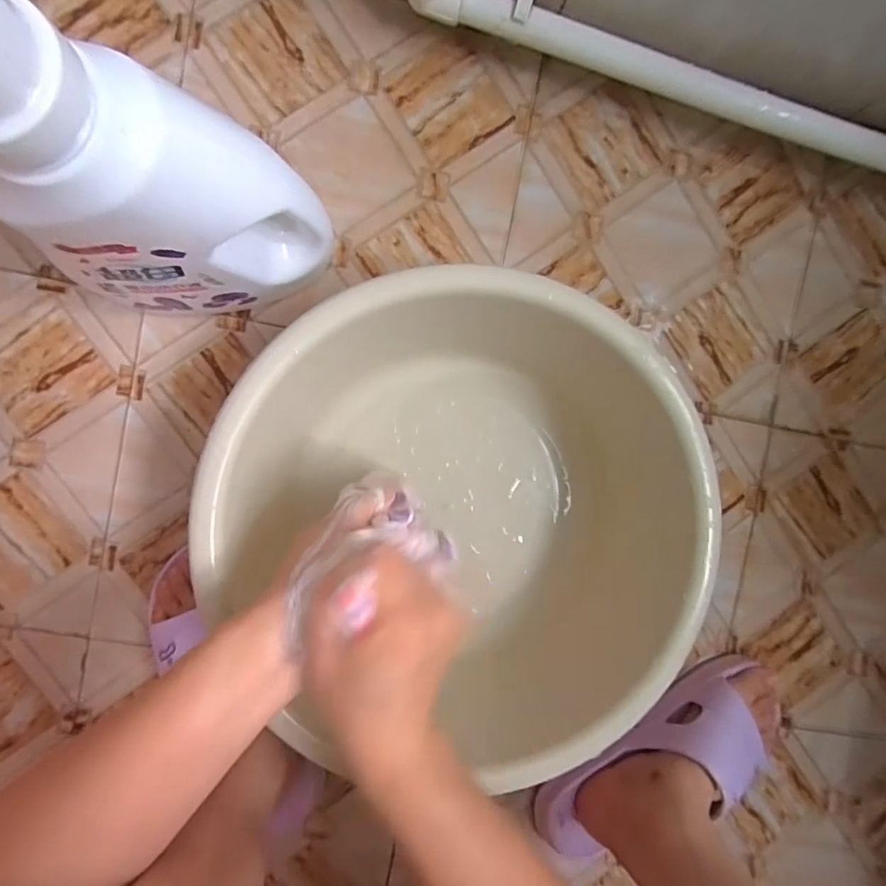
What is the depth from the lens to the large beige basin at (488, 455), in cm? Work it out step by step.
Edges: (243, 375), (694, 644)
Physical size across the line of sight: about 42.6 cm
Apparent size = sqrt((694 - 243)^2 + (644 - 375)^2) = 525 px
Focal length: about 520 px
Distance = focal length * physical size / apparent size = 520 * 42.6 / 525 = 42.2 cm
